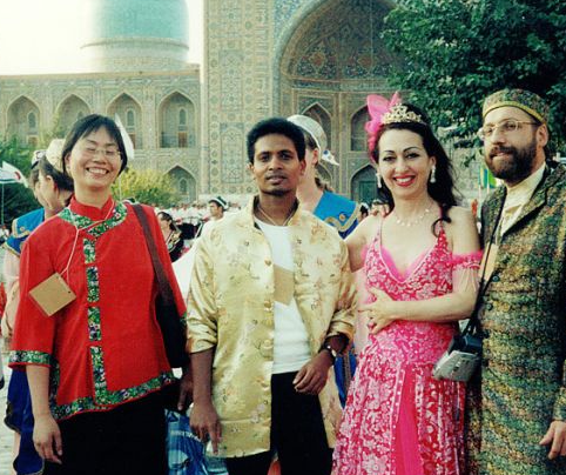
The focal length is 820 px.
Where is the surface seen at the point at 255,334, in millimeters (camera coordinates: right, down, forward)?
(-85, 298, 2530)

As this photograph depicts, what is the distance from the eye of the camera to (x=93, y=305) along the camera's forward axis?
253 centimetres

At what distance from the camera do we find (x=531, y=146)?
2372 millimetres

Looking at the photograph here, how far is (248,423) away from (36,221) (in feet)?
5.91

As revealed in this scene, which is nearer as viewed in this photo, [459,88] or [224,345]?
[224,345]

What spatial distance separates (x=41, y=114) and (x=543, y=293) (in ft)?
105

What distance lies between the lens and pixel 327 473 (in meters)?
2.61

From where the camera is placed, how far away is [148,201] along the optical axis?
2786 cm

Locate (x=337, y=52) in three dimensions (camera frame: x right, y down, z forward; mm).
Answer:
(1681, -5666, 25485)

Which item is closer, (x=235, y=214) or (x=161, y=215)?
(x=235, y=214)

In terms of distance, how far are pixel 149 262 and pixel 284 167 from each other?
0.53 m

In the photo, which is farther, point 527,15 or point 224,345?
point 527,15

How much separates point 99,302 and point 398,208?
3.21ft

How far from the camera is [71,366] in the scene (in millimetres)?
2515

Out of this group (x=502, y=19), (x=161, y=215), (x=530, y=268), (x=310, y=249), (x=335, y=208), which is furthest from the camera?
(x=502, y=19)

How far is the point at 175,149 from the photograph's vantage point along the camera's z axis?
31.1 metres

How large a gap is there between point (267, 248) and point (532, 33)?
6614 millimetres

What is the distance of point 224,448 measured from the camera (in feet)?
8.22

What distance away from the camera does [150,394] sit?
258 cm

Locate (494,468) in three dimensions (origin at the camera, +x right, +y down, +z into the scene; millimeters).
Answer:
(593, 646, 2266)

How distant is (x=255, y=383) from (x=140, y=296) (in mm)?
453

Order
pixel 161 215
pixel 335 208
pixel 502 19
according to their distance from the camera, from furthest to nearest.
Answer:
pixel 502 19 → pixel 161 215 → pixel 335 208

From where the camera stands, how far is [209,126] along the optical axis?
76.2ft
